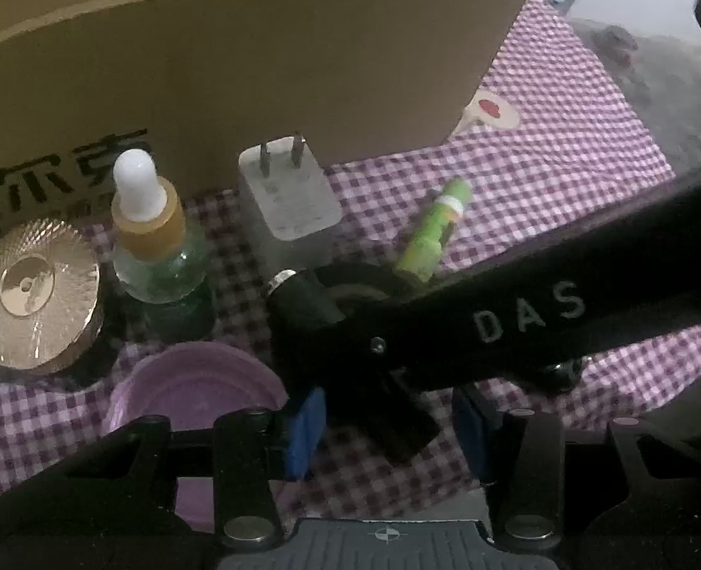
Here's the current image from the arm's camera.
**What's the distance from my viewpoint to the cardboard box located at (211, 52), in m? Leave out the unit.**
0.126

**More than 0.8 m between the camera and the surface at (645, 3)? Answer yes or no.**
Yes

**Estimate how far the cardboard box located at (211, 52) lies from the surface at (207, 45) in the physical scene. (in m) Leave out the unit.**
0.003

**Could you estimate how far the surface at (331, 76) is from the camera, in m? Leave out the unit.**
0.157

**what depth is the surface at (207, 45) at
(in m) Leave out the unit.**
0.123

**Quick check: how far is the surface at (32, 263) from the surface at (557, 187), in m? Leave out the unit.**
0.255

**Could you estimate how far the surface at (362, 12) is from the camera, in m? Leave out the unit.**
0.133

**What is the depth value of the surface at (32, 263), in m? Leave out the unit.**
0.132

